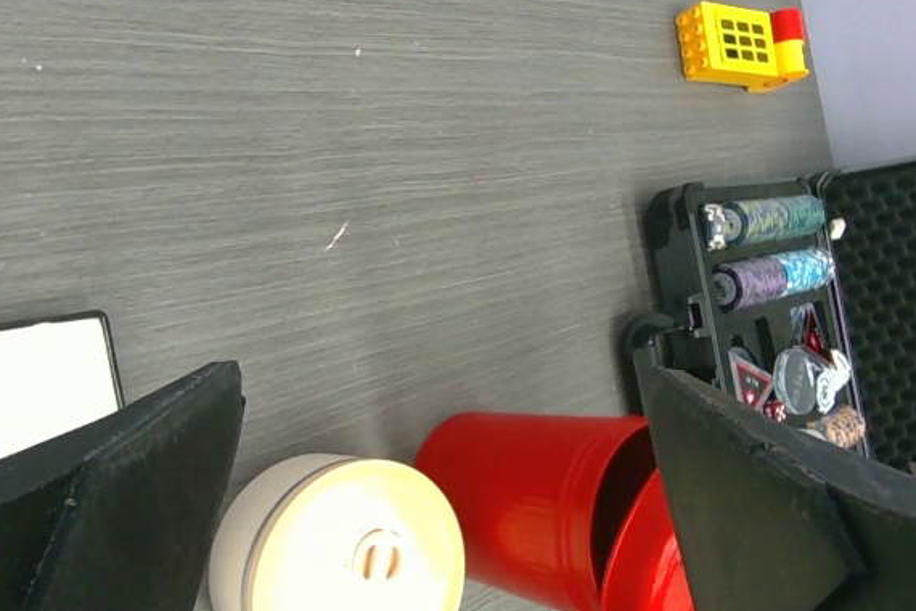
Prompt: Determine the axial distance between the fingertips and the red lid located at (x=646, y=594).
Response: ~0.4 inches

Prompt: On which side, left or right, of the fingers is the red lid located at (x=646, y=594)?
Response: Right

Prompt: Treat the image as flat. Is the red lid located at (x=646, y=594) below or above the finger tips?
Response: Below

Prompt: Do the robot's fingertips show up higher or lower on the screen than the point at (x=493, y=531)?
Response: Higher

